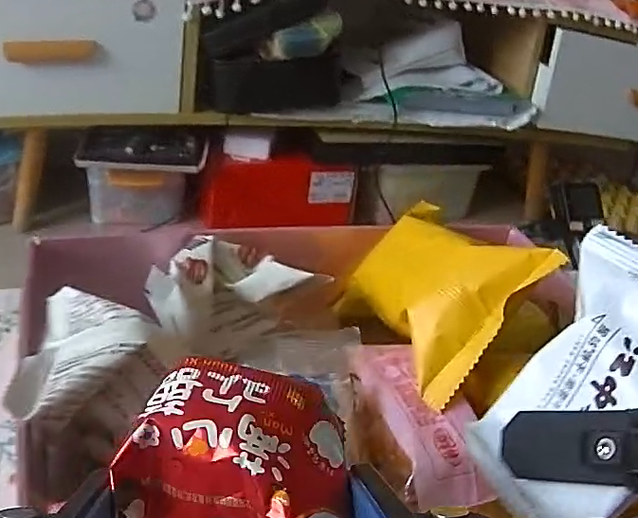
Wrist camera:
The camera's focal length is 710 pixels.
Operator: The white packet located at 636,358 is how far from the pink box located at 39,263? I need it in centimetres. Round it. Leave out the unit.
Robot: 23
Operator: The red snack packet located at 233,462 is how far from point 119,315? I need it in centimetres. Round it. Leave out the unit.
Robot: 12
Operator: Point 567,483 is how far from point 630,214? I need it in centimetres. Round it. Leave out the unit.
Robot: 130
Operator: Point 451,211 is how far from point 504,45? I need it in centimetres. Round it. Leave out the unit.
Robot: 30
